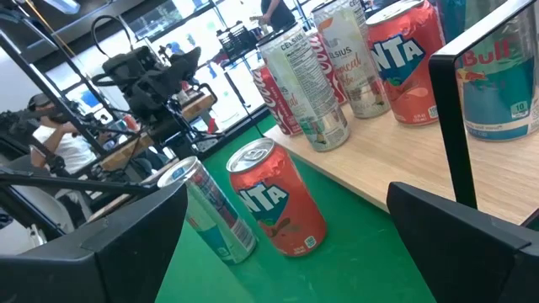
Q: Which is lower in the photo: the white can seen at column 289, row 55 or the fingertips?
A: The fingertips
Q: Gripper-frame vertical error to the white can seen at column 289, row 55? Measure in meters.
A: Up: 0.050 m
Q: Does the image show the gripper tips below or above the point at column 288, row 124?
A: Below
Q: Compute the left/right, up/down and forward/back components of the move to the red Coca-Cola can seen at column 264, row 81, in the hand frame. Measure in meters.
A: Left: 0.014 m, then up: 0.012 m, then forward: 0.315 m
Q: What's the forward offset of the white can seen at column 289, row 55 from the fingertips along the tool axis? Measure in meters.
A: About 0.218 m
